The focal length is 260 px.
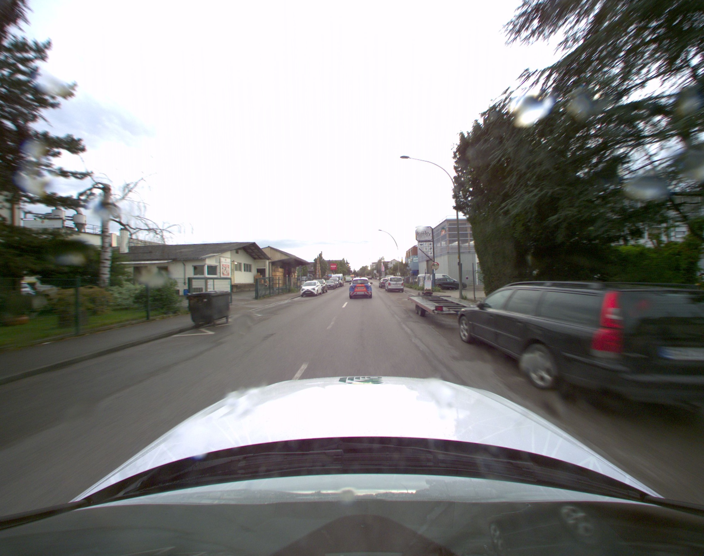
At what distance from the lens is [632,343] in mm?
2694

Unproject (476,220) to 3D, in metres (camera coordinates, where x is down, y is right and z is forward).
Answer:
(-2.66, 5.78, 12.75)

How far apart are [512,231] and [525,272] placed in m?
1.81

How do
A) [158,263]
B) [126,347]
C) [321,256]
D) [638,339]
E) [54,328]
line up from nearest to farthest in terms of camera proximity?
[638,339]
[126,347]
[54,328]
[158,263]
[321,256]

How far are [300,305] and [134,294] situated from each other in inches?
326

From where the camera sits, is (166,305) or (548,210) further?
(166,305)

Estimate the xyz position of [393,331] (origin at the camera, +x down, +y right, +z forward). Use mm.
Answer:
(1535, 1028, 7444)

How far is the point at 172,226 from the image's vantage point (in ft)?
42.0

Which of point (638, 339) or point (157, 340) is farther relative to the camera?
point (157, 340)

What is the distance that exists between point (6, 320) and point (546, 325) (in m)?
18.1

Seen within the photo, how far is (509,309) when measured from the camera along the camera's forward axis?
4411 mm

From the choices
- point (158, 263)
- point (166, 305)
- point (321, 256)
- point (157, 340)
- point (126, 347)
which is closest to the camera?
point (126, 347)

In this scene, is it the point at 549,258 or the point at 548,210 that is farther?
the point at 549,258

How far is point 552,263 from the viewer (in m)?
10.3

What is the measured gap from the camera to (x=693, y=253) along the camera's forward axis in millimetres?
9750

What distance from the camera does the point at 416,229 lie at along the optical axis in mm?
25856

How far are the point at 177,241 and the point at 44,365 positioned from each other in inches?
326

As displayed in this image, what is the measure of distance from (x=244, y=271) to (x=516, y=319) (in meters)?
40.3

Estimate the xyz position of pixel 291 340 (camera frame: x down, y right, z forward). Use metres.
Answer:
(1.63, -1.69, 6.82)

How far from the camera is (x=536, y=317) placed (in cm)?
369

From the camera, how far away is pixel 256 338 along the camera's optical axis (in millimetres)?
7072

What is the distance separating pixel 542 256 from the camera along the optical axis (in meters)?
10.3

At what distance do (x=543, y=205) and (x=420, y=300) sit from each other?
18.7ft
